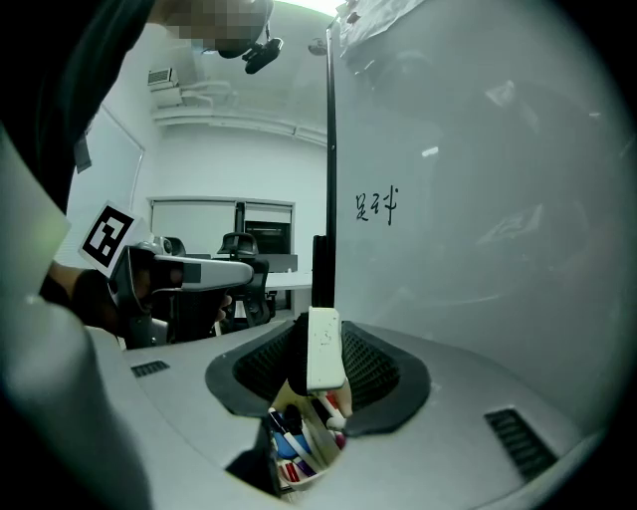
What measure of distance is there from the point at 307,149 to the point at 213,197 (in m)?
1.588

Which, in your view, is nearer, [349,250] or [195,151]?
[349,250]

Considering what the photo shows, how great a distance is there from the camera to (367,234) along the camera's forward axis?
0.123 meters

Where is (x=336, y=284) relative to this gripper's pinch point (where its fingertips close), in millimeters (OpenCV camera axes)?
(26, -17, 61)

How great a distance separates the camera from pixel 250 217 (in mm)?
2053

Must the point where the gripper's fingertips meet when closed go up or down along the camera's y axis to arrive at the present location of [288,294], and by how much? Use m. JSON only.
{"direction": "down", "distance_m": 0.651}

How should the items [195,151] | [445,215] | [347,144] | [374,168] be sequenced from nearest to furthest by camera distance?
[445,215] < [374,168] < [347,144] < [195,151]

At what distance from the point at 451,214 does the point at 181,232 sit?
2604 millimetres

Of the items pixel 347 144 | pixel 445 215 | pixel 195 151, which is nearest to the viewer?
pixel 445 215

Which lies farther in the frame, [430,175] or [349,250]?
[349,250]

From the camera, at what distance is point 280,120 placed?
5.427 feet

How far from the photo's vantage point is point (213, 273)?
0.132 meters

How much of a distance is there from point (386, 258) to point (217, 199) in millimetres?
2377

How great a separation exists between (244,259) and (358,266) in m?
1.189

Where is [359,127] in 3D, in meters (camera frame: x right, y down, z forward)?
(0.040, -0.123, 0.122)

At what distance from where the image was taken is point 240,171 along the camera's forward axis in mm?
1854

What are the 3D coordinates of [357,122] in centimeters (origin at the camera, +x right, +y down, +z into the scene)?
(3.9, -13.2, 12.3)

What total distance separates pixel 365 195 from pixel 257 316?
1.536m

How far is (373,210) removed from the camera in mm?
116

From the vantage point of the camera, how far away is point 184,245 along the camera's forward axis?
171.8cm

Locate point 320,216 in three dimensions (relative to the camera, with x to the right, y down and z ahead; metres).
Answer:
(0.021, -0.568, 2.354)

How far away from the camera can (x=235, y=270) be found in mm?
148

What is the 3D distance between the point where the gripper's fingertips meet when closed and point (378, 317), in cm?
5.5

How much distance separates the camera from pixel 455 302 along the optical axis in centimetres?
6.2

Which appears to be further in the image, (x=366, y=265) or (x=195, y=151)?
(x=195, y=151)

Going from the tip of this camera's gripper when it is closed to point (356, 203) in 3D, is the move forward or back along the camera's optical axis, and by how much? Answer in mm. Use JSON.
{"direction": "forward", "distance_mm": 28}

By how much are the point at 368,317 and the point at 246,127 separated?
2589mm
